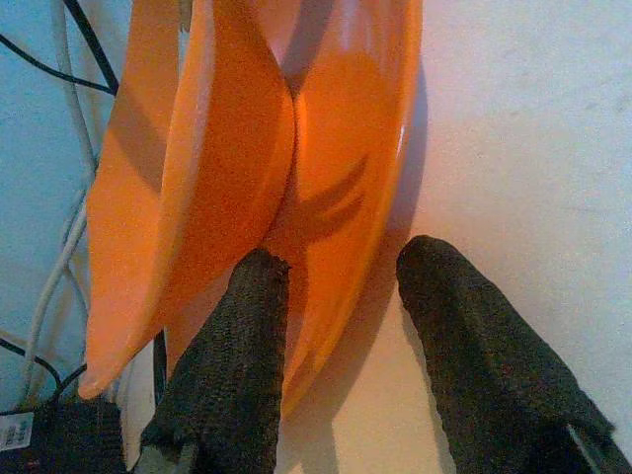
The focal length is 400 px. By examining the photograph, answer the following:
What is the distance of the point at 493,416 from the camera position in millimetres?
62

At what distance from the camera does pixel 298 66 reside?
0.161m

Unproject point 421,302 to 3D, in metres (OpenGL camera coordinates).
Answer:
(0.023, -0.015, -0.091)

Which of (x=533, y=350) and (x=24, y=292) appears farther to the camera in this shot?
(x=24, y=292)

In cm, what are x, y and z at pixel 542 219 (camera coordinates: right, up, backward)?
(4.6, 0.4, -8.2)

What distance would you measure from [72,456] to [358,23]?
39.4cm

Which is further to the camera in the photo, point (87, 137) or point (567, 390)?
point (87, 137)

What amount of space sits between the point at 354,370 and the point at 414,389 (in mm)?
22

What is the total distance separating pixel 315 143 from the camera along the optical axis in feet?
0.481

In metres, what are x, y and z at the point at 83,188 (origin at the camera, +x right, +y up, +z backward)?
(-0.197, 0.042, -0.332)

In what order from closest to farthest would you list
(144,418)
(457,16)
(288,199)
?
(457,16) < (288,199) < (144,418)

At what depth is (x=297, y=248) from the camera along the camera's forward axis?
0.473 feet

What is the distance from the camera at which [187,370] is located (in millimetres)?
64

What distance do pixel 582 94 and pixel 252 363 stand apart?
0.083 meters

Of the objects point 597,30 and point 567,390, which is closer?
point 567,390

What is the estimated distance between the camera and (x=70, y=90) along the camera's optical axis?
11.70 inches

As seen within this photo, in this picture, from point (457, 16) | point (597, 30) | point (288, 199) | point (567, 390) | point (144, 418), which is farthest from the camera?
point (144, 418)

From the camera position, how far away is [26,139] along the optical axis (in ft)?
0.983

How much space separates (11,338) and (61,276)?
7.2cm

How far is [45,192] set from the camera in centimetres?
32.1

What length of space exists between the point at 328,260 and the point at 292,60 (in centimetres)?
9.0

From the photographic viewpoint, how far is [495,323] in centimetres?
6.9

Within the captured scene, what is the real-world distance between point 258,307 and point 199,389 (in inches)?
0.76
